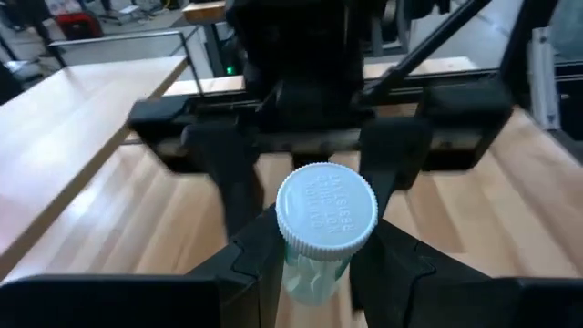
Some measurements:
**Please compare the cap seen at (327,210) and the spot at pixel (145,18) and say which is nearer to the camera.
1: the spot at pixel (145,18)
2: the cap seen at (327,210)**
2

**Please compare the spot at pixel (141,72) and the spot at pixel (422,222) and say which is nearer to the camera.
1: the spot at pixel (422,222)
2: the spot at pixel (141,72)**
1

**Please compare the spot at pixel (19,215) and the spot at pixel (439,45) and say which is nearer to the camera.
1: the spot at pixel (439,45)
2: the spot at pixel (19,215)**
2

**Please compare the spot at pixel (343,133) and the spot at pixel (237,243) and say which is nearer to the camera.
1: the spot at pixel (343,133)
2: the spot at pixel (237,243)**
2

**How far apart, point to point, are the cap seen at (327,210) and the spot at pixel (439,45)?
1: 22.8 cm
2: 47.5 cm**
2

